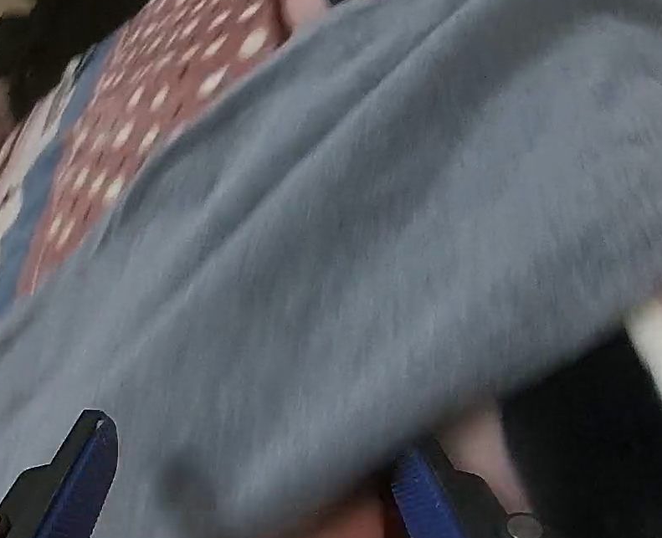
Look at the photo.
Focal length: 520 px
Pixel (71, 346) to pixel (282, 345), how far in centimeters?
11.1cm.

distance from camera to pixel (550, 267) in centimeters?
10.4cm.

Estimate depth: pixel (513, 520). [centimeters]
7.4cm.

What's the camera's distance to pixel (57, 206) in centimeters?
37.8cm.

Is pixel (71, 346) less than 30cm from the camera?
Yes.

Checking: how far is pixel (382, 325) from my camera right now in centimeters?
11.9cm.

